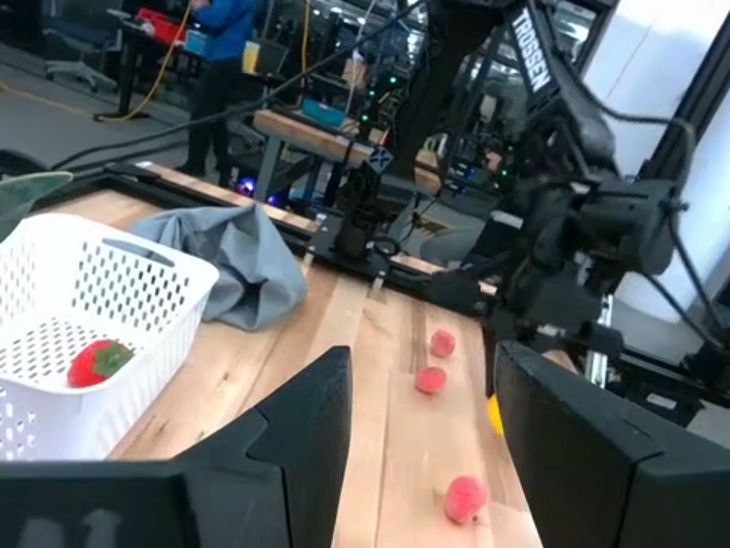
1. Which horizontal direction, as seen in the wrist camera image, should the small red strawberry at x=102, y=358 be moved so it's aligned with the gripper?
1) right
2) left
1
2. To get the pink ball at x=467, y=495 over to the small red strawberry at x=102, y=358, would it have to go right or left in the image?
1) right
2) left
2
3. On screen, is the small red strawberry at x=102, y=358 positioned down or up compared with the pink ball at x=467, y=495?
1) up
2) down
1
